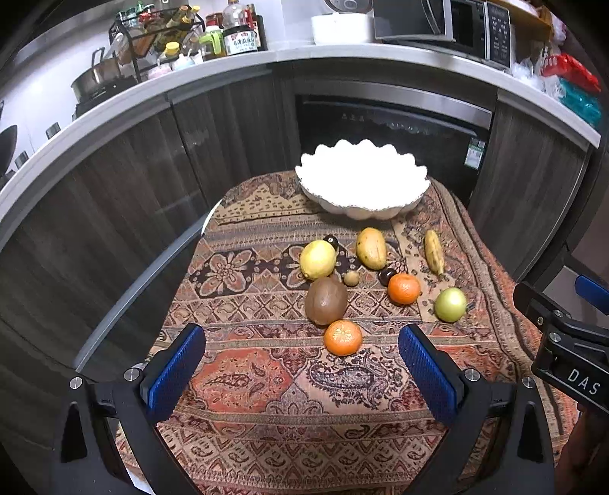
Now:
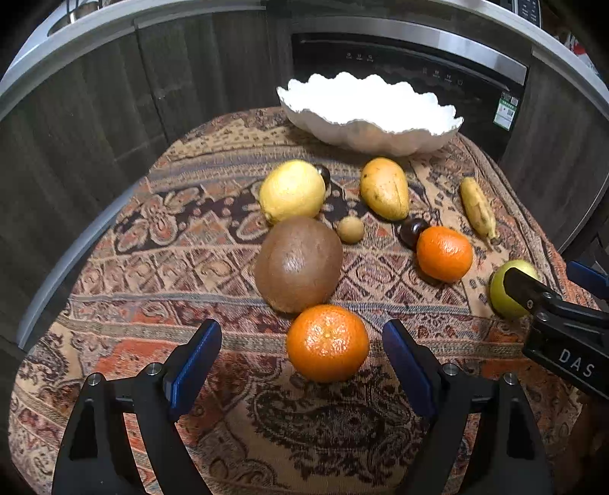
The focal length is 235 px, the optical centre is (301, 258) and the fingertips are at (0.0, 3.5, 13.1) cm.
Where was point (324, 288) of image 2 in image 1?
[339, 312]
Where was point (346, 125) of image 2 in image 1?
[346, 207]
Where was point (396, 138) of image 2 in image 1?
[379, 212]
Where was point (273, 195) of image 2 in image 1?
[309, 264]
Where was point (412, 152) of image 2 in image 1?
[392, 217]
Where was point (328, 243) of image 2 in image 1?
[340, 291]
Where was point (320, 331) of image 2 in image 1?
[340, 332]
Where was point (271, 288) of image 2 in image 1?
[315, 315]
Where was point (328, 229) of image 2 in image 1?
[339, 281]
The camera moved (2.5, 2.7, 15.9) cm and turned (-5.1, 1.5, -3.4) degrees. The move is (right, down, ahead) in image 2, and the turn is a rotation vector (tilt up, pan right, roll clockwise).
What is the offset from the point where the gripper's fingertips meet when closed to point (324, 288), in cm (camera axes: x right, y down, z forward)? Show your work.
Same point in image 1: (339, 312)
Lens distortion: small
Corrected for the turn = (339, 312) rotated by (5.1, -1.5, 3.4) degrees = (330, 292)
Disparity in x = 330 − 324 = 6 px, too small to triangulate
Depth by eye ≈ 13.9 cm
Right of the camera = (x − centre x) × depth / focal length = (324 − 301) × 13.9 / 235 = 1.4 cm
Down from the camera = (y − centre y) × depth / focal length = (288 − 258) × 13.9 / 235 = 1.8 cm
From the fingertips = (right, down, depth) − fingertips = (1.4, 1.8, 13.9) − (0.0, 3.5, 13.1) = (1.4, -1.7, 0.8) cm
Between the fingers? maybe
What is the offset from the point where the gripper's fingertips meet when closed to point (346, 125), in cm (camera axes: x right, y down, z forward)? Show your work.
Same point in image 1: (346, 207)
Lens distortion: too large to triangulate
Depth by eye ≈ 21.8 cm
Right of the camera ≈ 4.8 cm
Down from the camera ≈ -14.2 cm
From the fingertips = (right, down, depth) − fingertips = (4.8, -14.2, 21.8) − (0.0, 3.5, 13.1) = (4.8, -17.7, 8.7) cm
Between the fingers? no
